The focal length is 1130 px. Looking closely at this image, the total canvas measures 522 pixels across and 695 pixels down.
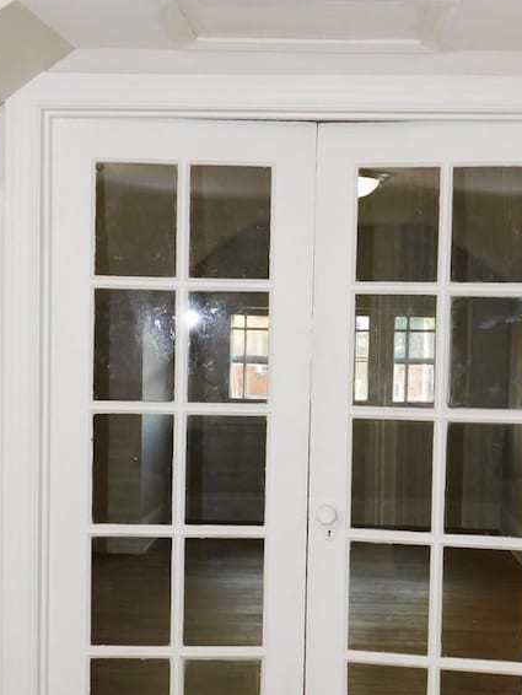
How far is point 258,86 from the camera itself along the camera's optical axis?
316 centimetres

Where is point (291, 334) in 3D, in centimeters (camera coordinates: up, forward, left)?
(4, 328, -9)

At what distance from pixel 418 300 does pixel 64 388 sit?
1053 mm

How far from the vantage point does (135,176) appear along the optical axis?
129 inches

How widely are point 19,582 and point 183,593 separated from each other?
0.48 metres

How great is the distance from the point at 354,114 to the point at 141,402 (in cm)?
102

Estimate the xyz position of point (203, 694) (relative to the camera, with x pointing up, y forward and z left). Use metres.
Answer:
(-1.04, 3.33, 0.17)

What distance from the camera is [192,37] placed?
302 cm

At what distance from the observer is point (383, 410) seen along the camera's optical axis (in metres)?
3.26

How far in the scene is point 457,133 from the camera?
321 cm

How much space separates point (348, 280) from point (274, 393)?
39 cm

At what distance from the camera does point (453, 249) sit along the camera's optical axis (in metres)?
3.22

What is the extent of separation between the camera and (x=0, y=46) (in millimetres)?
2844

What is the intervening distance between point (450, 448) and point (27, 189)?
140 centimetres

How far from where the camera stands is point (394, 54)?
3.11 meters

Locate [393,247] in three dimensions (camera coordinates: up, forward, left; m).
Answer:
(0.29, 3.27, -0.38)

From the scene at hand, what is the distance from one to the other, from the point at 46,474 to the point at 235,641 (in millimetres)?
747

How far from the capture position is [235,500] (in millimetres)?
3309
